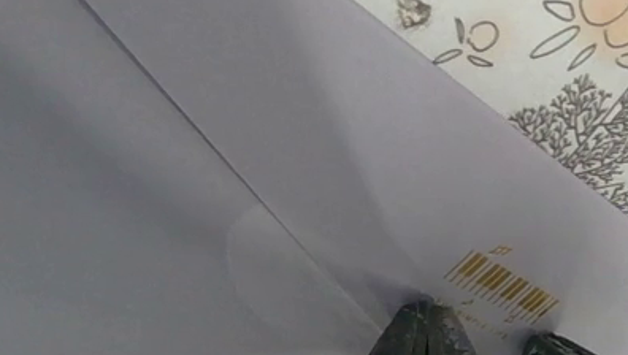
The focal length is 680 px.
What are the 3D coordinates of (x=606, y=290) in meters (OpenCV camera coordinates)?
(0.072, 0.028, 0.158)

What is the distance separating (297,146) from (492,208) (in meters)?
0.044

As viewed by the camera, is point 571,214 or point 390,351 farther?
point 571,214

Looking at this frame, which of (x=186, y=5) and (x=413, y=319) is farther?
(x=413, y=319)

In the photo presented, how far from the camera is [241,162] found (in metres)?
0.121

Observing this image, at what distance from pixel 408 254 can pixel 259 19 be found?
56 millimetres

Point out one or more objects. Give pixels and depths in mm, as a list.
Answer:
- gold barcode (503, 284): 149 mm
- pale grey-lavender envelope (80, 209): 120 mm

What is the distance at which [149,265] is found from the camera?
12.8 cm

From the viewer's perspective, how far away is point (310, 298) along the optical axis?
139 millimetres

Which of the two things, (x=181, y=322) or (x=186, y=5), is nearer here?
(x=186, y=5)

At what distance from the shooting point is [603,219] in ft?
0.476

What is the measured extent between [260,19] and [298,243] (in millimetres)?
43

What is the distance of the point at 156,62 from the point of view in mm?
110

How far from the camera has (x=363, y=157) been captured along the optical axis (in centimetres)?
12.5

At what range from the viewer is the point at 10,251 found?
0.121 meters

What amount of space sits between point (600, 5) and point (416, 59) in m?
0.036

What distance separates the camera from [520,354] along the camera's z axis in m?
0.163

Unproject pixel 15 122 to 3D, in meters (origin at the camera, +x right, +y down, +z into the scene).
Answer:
(-0.043, -0.008, 0.111)
